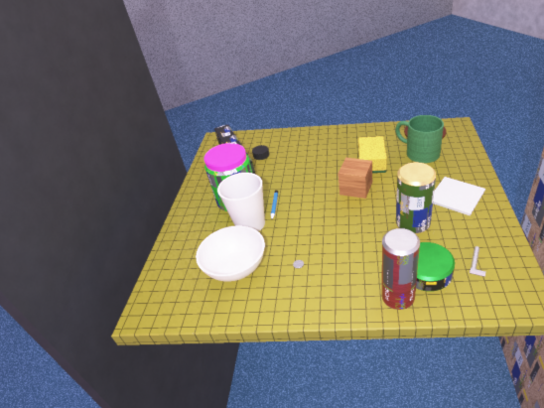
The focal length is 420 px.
**Which of the mug at (422,142) or the can at (434,267) is the shorter distance from the camera?
(A) the mug
(B) the can**
(B)

**Find which of pixel (217,184) and pixel (394,249) lies farther from the camera.
(A) pixel (394,249)
(B) pixel (217,184)**
(B)

**Estimate the camera's range to the sponge at (373,152).
(A) 1.735 m
(B) 0.908 m**
(B)

